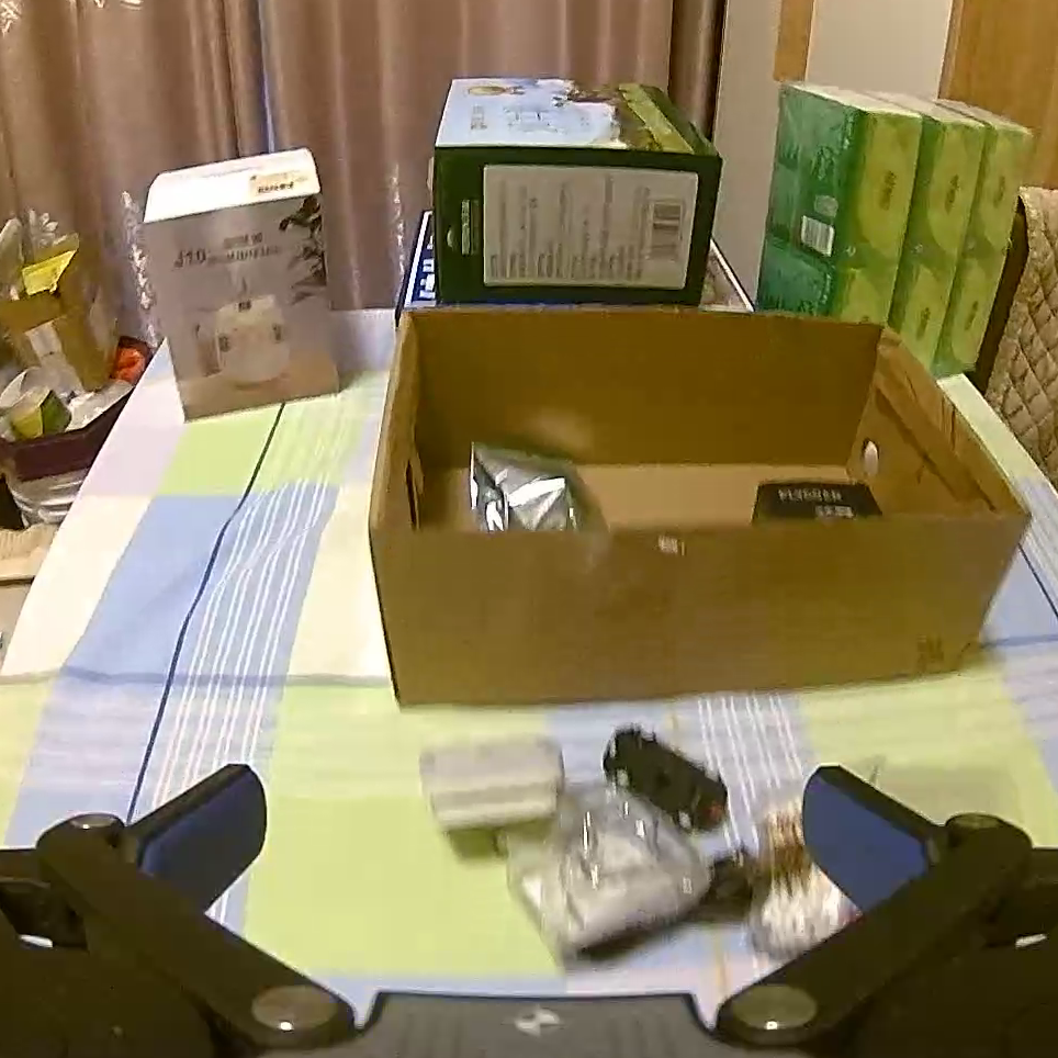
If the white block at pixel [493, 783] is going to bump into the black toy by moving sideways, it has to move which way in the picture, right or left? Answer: Right.
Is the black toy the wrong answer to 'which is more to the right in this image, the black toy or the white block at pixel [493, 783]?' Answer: No.
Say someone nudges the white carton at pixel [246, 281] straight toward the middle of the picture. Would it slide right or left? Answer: Right.
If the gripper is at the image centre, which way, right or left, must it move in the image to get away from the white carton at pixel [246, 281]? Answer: Right.
